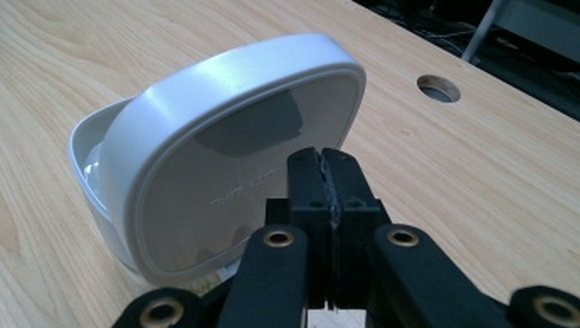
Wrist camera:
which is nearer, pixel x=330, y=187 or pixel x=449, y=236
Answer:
pixel x=330, y=187
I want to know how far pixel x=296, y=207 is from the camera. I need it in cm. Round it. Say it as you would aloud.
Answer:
eight centimetres
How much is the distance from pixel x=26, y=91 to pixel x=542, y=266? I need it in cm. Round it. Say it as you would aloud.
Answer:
forty-four centimetres
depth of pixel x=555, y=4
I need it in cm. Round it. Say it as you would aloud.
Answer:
one hundred seventy-eight centimetres
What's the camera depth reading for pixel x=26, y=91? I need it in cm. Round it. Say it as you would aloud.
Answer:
thirty-one centimetres
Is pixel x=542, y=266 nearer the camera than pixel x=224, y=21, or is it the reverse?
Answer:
pixel x=542, y=266
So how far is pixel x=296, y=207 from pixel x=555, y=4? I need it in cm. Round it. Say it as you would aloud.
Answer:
two hundred twenty-nine centimetres
